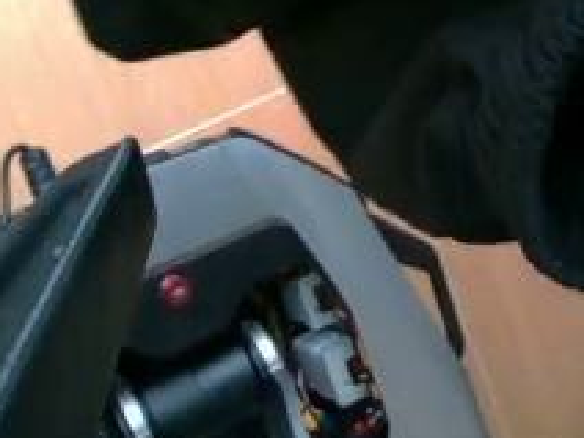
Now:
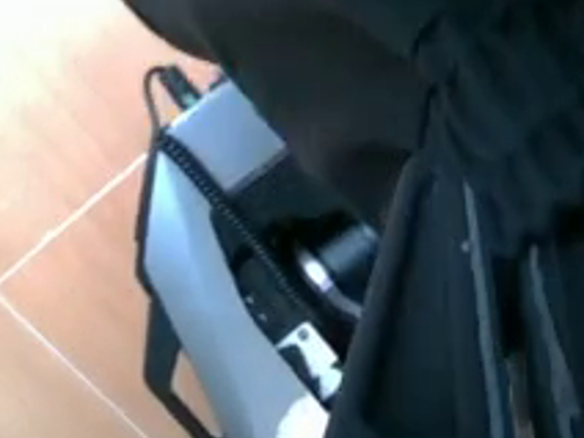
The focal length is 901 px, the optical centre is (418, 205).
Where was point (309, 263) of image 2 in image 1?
[129, 403]
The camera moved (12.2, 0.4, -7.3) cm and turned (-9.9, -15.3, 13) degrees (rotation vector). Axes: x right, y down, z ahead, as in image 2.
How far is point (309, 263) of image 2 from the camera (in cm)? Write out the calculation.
Match in image 1: (129, 403)
Lens distortion: small
With the camera's turn undone = (129, 403) rotated by (9.9, 15.3, -13) degrees = (412, 269)
Shift in x = 412 - 309 = 103 px
Pixels from centre = 412 - 418 = -6 px
Depth = (focal length · move right - pixels from centre · move ahead) / shift = (901 · 12.2 - (-6) · (-7.3)) / 103 = (10992.2 - 43.8) / 103 = 10948.4 / 103 = 106.3 cm
